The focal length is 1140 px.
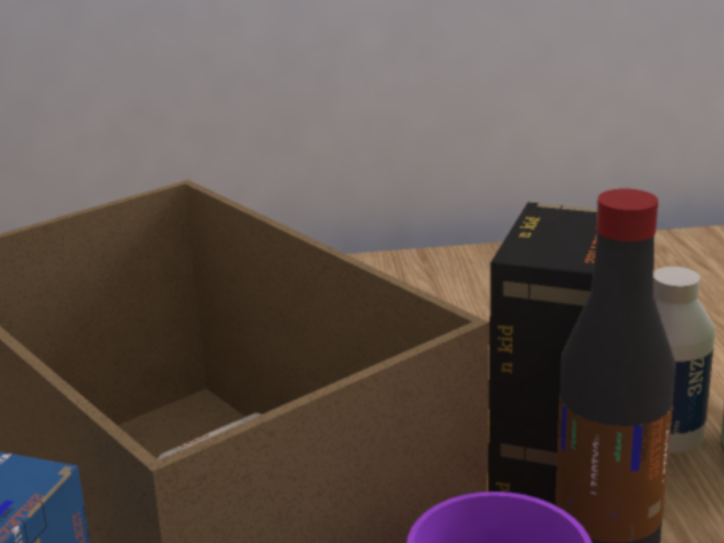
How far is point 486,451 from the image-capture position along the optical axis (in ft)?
2.059

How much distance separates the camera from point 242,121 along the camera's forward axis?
1.076 meters

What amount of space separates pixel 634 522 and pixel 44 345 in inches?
15.71

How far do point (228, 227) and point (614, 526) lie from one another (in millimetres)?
317

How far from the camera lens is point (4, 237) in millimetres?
726

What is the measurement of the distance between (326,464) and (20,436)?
18.2 cm

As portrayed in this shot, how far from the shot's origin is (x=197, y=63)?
1.049 m

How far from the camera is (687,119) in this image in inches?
44.29

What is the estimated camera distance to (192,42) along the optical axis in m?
1.040

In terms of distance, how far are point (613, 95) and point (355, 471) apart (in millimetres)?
653

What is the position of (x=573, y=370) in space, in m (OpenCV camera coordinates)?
(0.112, 0.052, 0.607)

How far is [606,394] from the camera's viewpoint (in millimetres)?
597

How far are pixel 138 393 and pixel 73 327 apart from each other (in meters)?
0.081

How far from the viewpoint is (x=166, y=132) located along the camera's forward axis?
1.073 metres

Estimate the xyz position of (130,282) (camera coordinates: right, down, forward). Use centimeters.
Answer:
(-16.2, 0.7, 79.7)

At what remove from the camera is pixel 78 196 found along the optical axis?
3.575ft

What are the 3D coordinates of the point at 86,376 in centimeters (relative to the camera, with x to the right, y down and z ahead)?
(-19.3, 7.3, 79.8)
